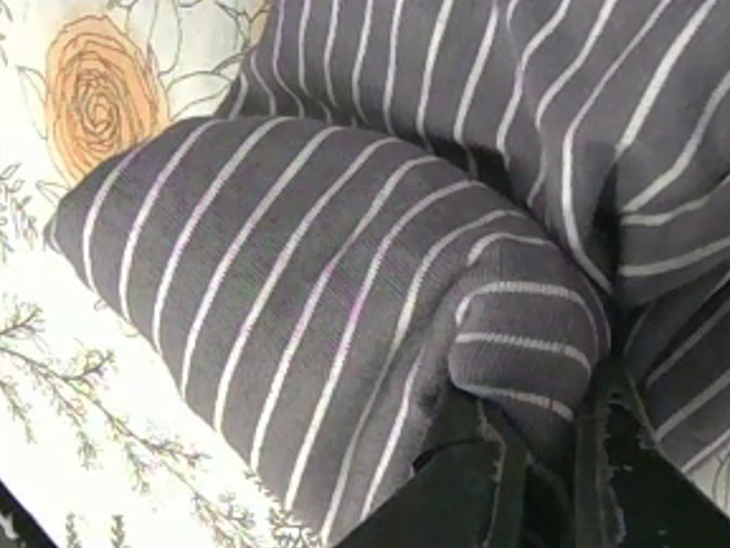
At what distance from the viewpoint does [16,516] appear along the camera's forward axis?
0.298m

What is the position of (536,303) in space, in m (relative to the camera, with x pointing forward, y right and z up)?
(0.127, 0.020, -0.003)

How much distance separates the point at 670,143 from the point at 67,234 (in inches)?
3.49

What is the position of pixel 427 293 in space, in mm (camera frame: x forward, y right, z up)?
(133, 8, -2)

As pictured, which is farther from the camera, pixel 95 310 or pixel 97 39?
pixel 95 310

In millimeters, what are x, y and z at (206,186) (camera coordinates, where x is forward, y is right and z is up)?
(153, -20, 12)

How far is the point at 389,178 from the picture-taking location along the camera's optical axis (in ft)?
0.467

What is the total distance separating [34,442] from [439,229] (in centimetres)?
17.6

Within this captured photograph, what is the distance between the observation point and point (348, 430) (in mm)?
145

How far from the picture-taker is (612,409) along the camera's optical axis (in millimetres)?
118

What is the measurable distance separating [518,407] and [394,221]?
0.031m

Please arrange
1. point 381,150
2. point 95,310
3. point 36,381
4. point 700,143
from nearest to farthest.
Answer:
point 700,143
point 381,150
point 95,310
point 36,381

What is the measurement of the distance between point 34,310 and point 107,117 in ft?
0.193

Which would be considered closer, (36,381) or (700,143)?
(700,143)

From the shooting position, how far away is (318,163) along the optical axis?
0.148 meters

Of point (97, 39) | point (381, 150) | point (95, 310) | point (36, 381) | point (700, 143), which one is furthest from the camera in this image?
point (36, 381)

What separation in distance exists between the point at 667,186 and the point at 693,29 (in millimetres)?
18

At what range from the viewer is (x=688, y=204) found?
0.120 meters

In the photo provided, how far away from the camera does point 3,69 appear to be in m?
0.250

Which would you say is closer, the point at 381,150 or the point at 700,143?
the point at 700,143

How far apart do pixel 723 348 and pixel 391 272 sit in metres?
0.042

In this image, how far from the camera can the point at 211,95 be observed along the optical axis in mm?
206

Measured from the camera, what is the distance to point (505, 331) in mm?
127
